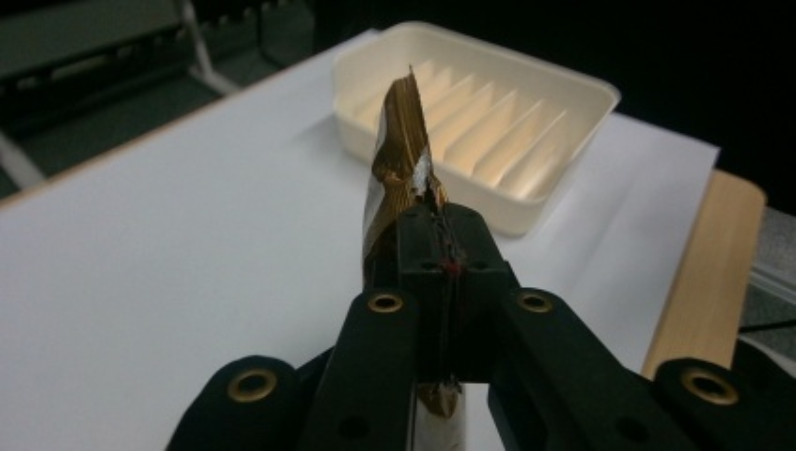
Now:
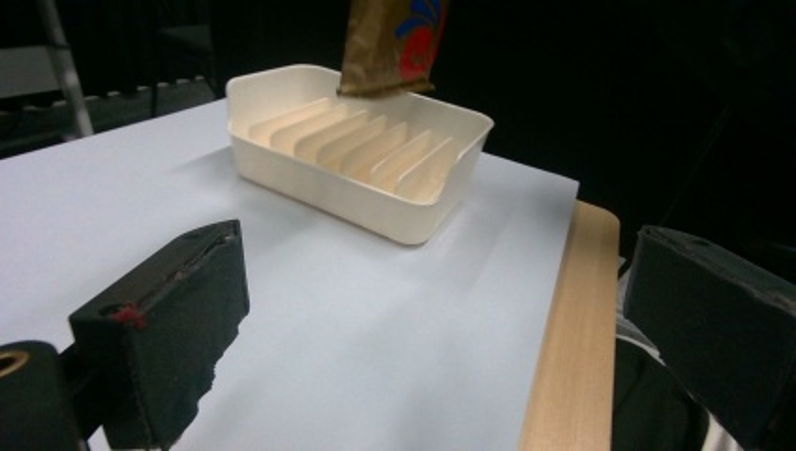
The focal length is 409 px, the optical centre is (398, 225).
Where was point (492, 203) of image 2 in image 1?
[607, 181]
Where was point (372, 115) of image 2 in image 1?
[479, 83]
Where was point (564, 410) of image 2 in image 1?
hidden
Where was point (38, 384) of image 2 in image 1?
on the gripper
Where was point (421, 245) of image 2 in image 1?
[524, 234]
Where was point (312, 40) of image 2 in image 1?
out of view
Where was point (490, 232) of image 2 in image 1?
[601, 218]
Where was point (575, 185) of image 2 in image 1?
[713, 152]
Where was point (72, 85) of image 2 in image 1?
[189, 17]
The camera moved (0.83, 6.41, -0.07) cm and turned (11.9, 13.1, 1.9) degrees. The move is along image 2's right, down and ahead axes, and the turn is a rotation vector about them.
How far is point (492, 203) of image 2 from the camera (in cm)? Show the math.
In image 1: (607, 181)
Lens distortion: small
With the camera's turn undone = (607, 181) rotated by (-11.9, -13.1, -1.9) degrees = (499, 262)
Parallax in y = 262 − 203 = 59 px
Pixels from centre = 262 − 225 = 37 px
Depth = (focal length × move down − pixels from centre × move ahead) / parallax = (409 × 6.41 − 37 × (-0.07)) / 59 = (2621.69 − (-2.59)) / 59 = 2624.28 / 59 = 44.5 cm
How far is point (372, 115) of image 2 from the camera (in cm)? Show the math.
In image 1: (479, 83)
Lens distortion: small
With the camera's turn undone = (479, 83) rotated by (-11.9, -13.1, -1.9) degrees = (380, 174)
Parallax in y = 174 − 115 = 59 px
Pixels from centre = 174 − 225 = -51 px
Depth = (focal length × move down − pixels from centre × move ahead) / parallax = (409 × 6.41 − (-51) × (-0.07)) / 59 = (2621.69 − 3.57) / 59 = 2618.12 / 59 = 44.4 cm
